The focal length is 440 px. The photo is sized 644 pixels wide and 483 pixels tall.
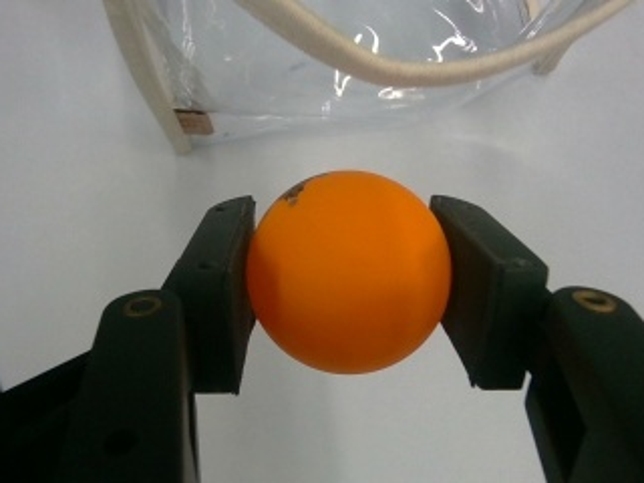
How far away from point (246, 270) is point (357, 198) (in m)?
0.028

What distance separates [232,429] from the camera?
28.9 cm

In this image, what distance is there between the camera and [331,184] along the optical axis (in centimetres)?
9.6

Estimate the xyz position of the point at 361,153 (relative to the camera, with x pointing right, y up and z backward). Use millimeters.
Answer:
(26, 57, -288)

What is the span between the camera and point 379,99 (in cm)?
28.7

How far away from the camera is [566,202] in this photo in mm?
285

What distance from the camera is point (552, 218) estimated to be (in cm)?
28.5

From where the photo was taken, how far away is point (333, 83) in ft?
0.945

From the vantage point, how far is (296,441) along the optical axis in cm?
28.8

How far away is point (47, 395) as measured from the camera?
2.53 inches

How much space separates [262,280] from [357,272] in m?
0.020

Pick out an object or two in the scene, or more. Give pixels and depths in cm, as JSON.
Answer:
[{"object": "ball", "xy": [349, 272], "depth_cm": 8.3}]

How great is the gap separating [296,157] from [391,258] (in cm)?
21.5

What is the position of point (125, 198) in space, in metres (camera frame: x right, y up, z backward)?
(-0.132, 0.029, -0.290)

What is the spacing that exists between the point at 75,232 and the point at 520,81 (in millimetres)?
311
